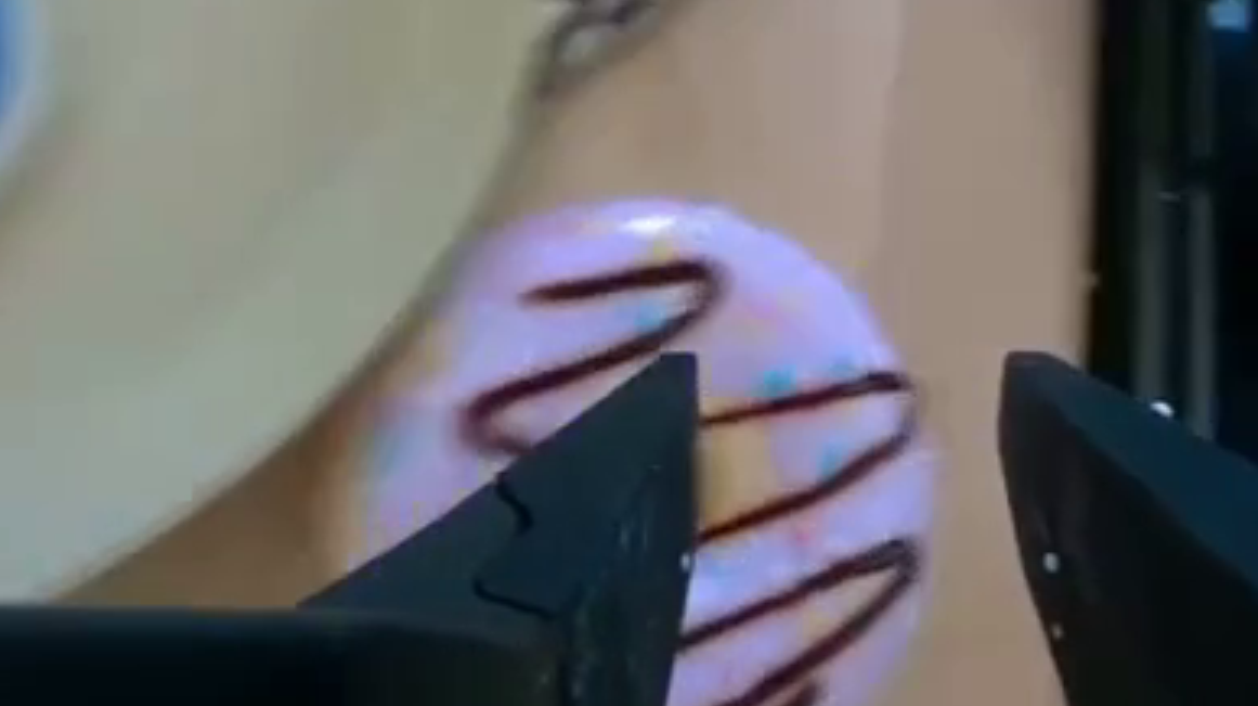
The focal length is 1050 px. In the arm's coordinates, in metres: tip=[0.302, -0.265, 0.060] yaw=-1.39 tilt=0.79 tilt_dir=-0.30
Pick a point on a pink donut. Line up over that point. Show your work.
Pink donut: pixel (606, 284)
Spot straight below the gripper: (681, 437)
Offset right in the picture: about -0.013 m
Offset up in the picture: about 0.020 m
Picture right, in the arm's axes = (cos(yaw), sin(yaw)) = (cos(-1.39), sin(-1.39)) = (0.180, -0.984)
Picture up, in the arm's axes = (-sin(yaw), cos(yaw)) = (0.984, 0.180)
Move = offset right * picture right + offset up * picture up = -0.013 * (0.180, -0.984) + 0.020 * (0.984, 0.180) = (0.017, 0.016) m
Target = tip + move = (0.302, -0.265) + (0.017, 0.016) = (0.319, -0.249) m
Distance to move = sqrt(0.017^2 + 0.016^2) = 0.023 m
Lined up before the move (within 0.02 m)? 0.023 >= 0.02, so no
